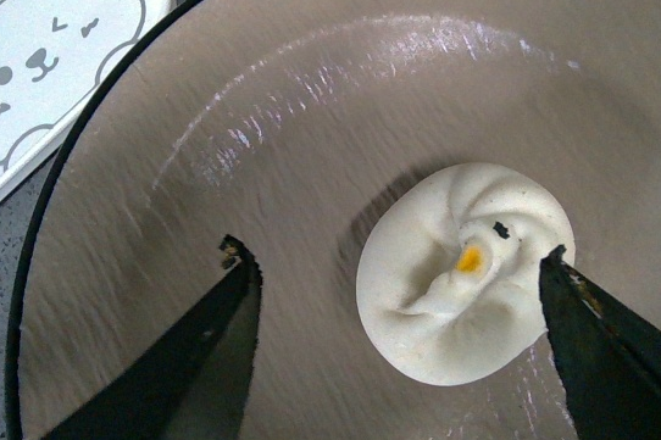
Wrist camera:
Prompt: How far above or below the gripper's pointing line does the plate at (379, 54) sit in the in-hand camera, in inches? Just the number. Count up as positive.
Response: +0.8

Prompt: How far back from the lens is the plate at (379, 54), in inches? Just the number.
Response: 6.4

